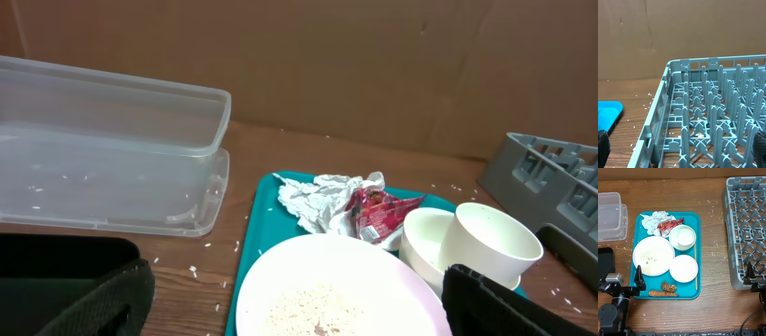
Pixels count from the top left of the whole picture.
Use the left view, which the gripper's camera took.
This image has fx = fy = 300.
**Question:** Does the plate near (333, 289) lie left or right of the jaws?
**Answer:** Right

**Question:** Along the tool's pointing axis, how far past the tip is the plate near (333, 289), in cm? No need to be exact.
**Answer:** 13 cm

